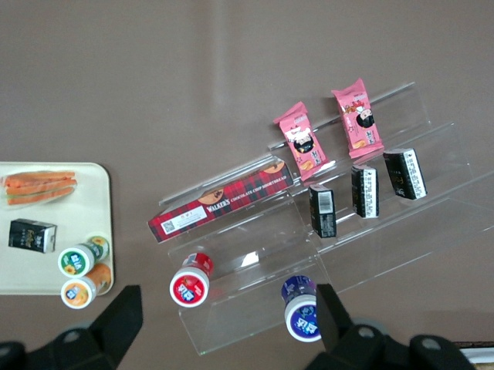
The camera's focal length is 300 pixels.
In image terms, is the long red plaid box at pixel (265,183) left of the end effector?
Nope
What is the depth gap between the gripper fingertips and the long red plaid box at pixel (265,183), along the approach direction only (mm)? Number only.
315
